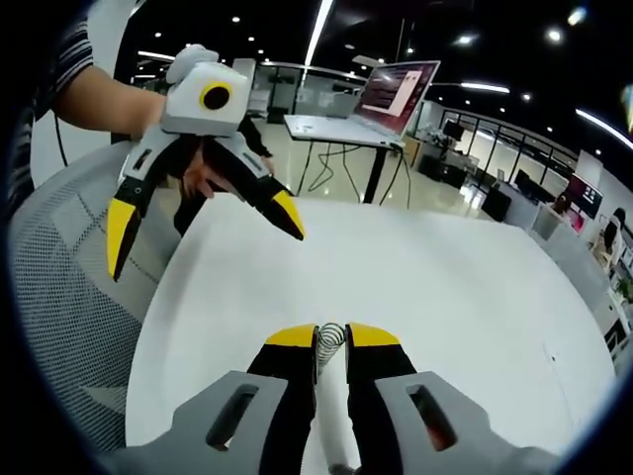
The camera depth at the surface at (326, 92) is 415 cm.
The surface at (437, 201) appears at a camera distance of 304 cm.
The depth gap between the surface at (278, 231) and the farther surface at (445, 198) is 295 cm.
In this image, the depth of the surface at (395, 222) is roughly 43 cm.
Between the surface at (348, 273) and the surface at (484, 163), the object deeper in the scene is the surface at (484, 163).
